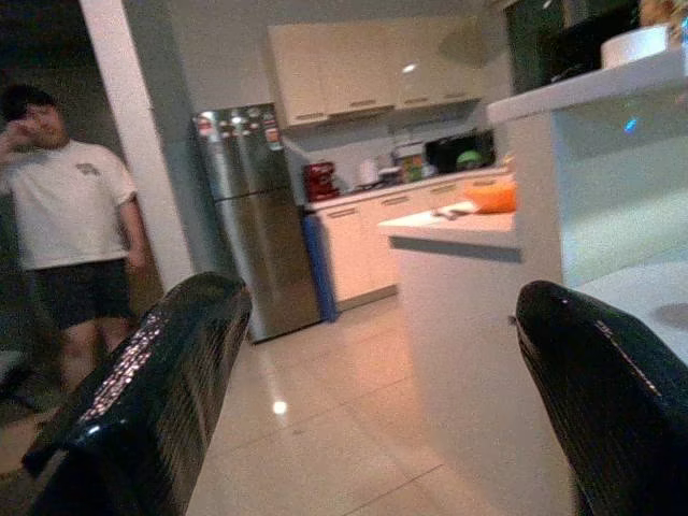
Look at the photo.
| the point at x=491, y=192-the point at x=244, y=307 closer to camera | the point at x=244, y=307 |
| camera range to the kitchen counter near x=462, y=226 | 102.0 cm |
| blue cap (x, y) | not visible |
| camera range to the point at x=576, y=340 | 7.9 cm |
